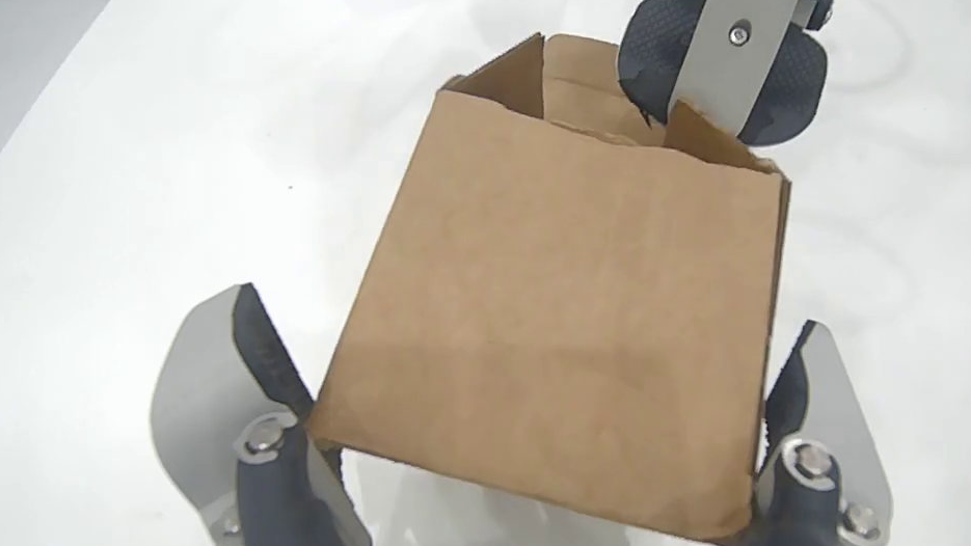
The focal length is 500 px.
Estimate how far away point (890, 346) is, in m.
0.184
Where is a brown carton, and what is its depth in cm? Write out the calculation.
Position in the image: (561, 318)
Edge pixels: (386, 221), (770, 326)
Apparent size = √((770 − 386)² + (326 − 221)²) = 398 px
Actual size ≈ 8.2 cm
Depth = focal length × actual size ÷ apparent size = 500 × 8.2 ÷ 398 = 10.3 cm
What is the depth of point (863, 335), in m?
0.185
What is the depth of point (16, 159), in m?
0.193
